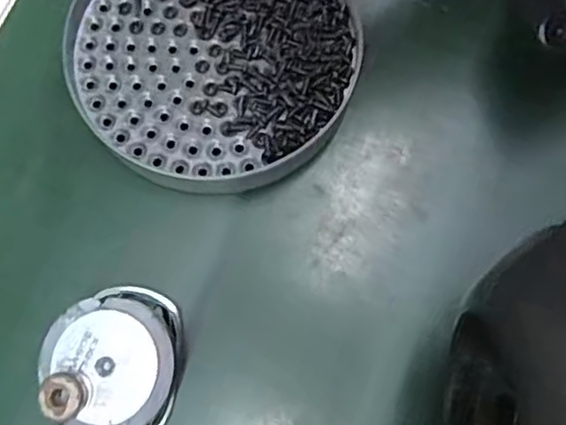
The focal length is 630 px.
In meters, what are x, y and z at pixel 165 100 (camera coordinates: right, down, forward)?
(-0.046, -0.044, 0.241)

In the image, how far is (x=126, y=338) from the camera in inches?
8.08

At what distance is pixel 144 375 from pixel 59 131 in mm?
109

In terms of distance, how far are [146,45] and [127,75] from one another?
15 mm

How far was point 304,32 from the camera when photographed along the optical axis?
0.25 meters

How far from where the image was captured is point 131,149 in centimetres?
23.6

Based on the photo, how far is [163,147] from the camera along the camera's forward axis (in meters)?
0.24

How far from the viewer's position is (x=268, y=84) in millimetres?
240

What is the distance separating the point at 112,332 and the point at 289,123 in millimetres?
98

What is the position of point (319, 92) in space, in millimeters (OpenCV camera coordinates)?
(13, -46, 238)

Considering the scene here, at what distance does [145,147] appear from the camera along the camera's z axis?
0.776ft

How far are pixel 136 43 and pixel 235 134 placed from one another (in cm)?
5.7

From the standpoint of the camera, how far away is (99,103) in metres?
0.24

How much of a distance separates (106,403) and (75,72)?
0.13 m

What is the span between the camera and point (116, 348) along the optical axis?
0.671ft

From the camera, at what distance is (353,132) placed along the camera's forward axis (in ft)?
0.82

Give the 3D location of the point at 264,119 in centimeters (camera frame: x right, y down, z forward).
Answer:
(-0.8, -3.6, 23.8)

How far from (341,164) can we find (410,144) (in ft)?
0.10
